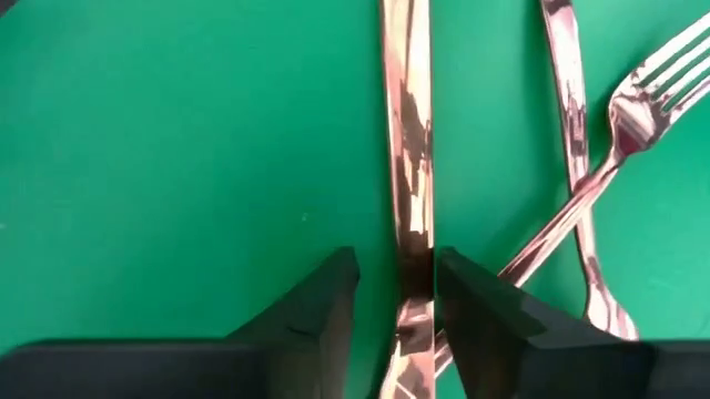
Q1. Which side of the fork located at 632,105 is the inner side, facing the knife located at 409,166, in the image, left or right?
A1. left

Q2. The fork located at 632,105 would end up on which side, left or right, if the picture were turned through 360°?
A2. right

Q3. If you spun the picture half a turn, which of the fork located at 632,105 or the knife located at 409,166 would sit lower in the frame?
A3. the fork

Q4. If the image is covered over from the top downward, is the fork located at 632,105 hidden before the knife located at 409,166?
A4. yes

